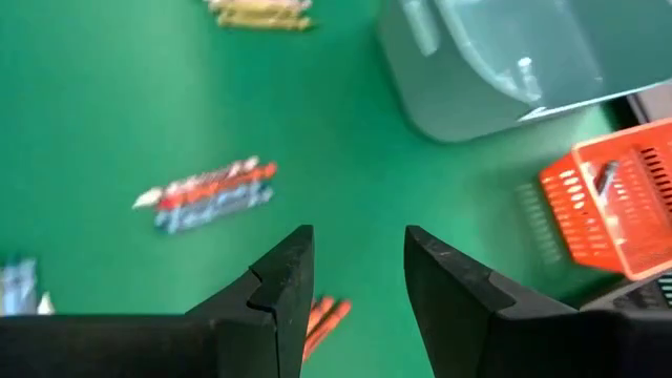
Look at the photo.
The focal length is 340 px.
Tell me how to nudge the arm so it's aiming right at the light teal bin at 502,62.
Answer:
164mm right, 51mm up
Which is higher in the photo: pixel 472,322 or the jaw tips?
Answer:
the jaw tips
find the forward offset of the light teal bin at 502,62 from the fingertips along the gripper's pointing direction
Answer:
279mm
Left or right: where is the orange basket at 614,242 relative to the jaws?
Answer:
right
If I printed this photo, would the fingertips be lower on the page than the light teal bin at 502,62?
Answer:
yes
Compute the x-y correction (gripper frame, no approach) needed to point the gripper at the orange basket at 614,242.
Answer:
206mm right, 77mm down
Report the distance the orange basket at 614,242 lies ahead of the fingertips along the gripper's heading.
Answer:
133mm
